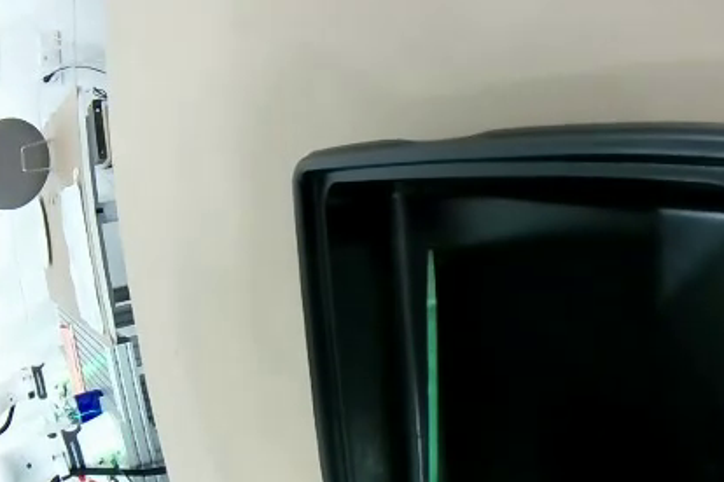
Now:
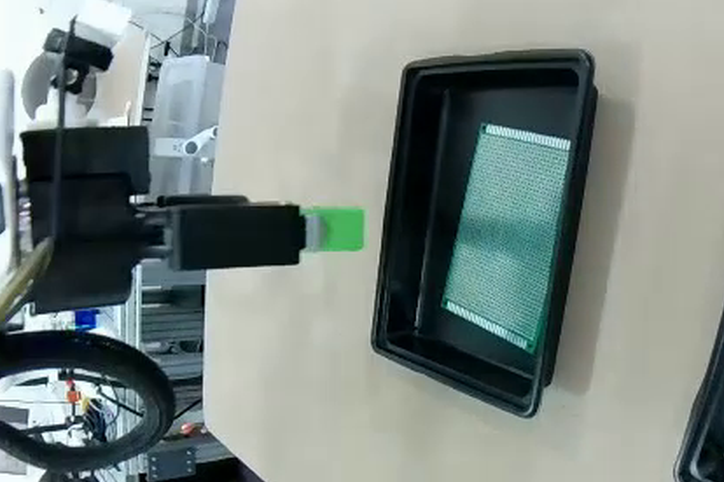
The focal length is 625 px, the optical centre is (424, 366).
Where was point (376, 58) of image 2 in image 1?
[268, 126]
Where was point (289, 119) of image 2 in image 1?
[183, 228]
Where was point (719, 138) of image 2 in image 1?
out of view
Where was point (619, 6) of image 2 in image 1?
out of view
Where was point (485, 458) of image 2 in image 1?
out of view
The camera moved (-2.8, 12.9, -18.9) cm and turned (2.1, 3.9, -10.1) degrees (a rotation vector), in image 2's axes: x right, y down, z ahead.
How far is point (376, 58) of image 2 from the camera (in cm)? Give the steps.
In image 1: (268, 126)
Lens distortion: too large to triangulate
Depth by eye ~ 42.9 cm
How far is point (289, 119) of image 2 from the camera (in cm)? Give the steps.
In image 1: (183, 228)
Lens distortion: too large to triangulate
Depth by eye ~ 52.6 cm
